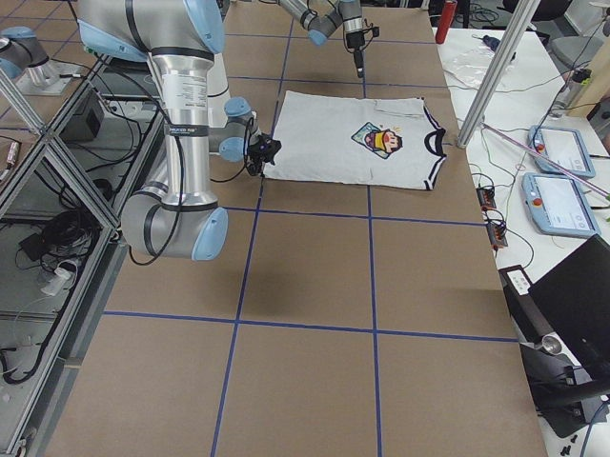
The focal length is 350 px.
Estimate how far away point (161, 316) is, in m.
1.030
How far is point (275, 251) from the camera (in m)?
1.157
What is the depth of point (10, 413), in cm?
152.1
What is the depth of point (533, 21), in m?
1.007
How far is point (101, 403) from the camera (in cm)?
90.1
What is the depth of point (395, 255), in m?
1.150
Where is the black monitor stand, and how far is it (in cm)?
(568, 395), 87.6 cm
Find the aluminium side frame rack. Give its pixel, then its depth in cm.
(70, 179), 172.9 cm
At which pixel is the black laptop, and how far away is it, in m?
(572, 299), 0.877 m
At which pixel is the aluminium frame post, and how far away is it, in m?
(521, 16), 1.016 m
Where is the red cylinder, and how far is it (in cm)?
(448, 14), 197.7 cm
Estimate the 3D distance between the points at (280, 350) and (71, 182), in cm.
144.3
